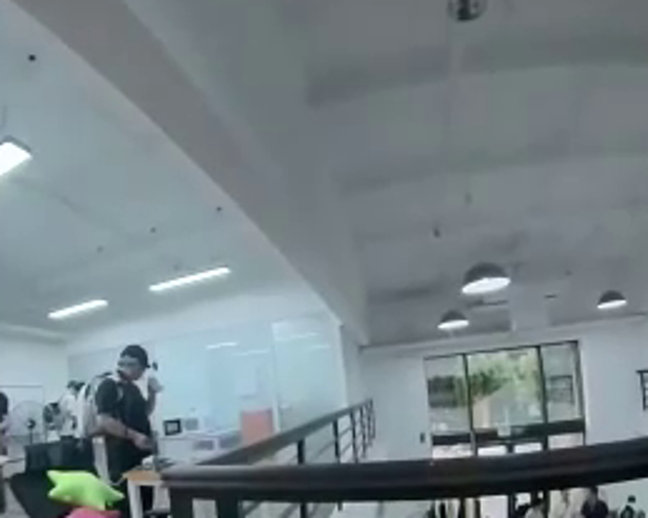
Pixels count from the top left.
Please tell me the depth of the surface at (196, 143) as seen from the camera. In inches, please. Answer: 57.0 in
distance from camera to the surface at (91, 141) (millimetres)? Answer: 3197 mm
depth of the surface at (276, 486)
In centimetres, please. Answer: 71.9 cm
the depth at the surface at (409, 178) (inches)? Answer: 181.9 in
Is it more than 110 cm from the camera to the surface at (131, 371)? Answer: Yes
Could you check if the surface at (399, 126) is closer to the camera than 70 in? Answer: No
